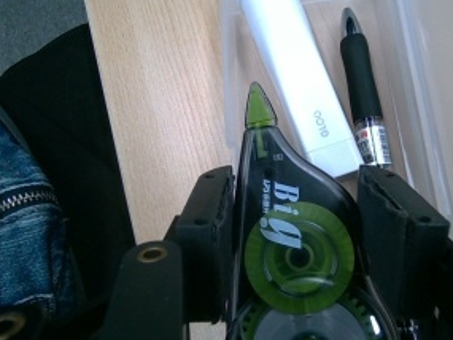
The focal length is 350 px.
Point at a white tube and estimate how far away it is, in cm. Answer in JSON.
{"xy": [271, 3], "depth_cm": 13.8}
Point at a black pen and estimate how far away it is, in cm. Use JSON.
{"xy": [364, 97], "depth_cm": 13.9}
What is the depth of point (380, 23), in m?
0.157
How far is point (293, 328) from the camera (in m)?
0.081
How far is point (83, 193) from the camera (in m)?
0.225
